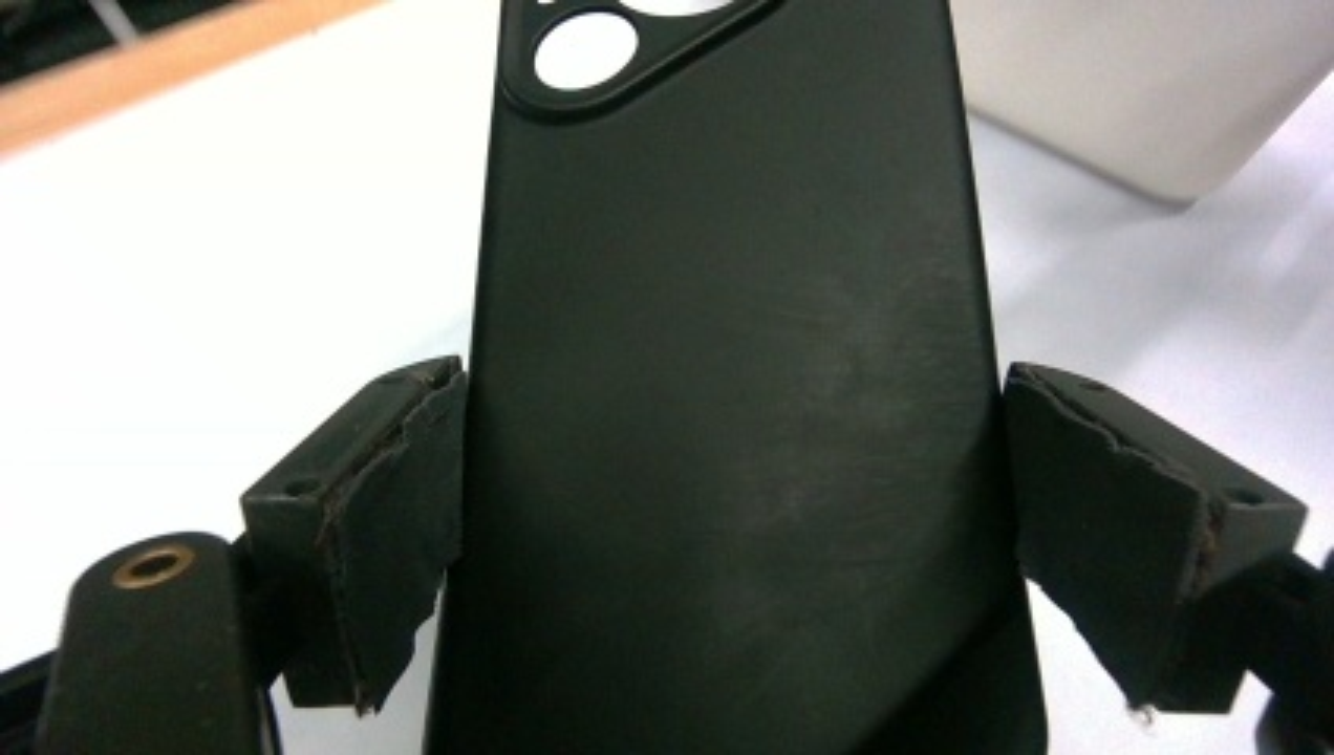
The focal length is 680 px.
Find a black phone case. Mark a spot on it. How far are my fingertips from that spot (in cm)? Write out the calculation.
Where the fingertips would meet: pixel (729, 418), depth ≈ 11.2 cm
Black phone case: pixel (737, 586), depth ≈ 8.0 cm
Forward = object depth − fingertip depth = 8.0 − 11.2 = -3.2 cm
Right of the fingertips ≈ -0.2 cm
Down from the fingertips ≈ 1.8 cm
Total distance = √(forward² + right² + down²) = √((-3.2)² + (-0.2)² + 1.8²) = 3.7 cm
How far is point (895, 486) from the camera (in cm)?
8.2
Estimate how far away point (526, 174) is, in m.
0.096
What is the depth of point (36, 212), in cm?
26.3
